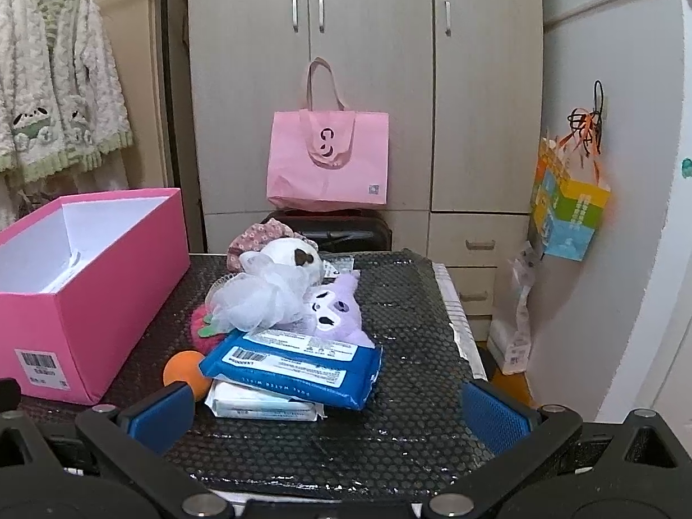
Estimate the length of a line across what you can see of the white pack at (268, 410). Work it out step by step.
Physical span ≈ 8.3 cm
Edges: (207, 396), (314, 421)
Apparent span = sqrt((314 - 207)^2 + (421 - 396)^2) = 110 px
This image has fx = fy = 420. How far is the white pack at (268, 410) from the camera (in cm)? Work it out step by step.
Depth = focal length * physical span / apparent span = 420 * 8.3 / 110 = 31.7 cm
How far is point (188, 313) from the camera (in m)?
0.44
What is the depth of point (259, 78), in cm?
105.6
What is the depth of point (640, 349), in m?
0.67
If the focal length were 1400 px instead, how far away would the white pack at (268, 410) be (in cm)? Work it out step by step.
Depth = focal length * physical span / apparent span = 1400 * 8.3 / 110 = 105.6 cm
